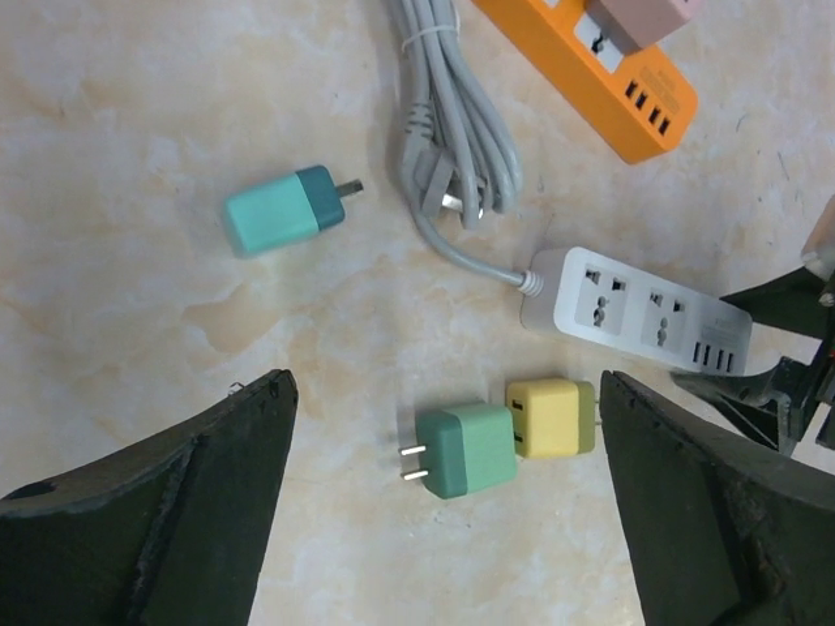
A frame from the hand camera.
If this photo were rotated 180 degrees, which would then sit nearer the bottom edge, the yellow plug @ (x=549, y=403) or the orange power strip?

the orange power strip

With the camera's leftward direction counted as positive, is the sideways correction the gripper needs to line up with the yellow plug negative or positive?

negative

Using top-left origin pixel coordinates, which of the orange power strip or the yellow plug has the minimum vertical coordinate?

the orange power strip

